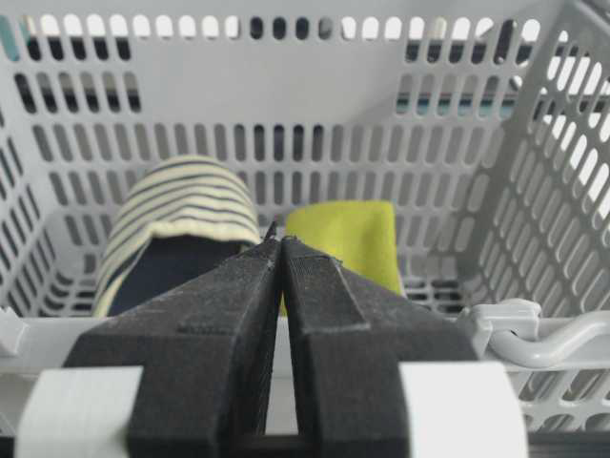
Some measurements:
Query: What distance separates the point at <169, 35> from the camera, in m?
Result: about 0.434m
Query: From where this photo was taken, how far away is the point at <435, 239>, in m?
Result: about 0.556m
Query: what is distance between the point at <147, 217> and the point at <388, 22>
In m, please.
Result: about 0.219m
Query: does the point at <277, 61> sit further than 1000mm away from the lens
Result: no
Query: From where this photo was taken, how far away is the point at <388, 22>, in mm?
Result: about 430mm
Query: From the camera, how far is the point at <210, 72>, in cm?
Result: about 44.2cm
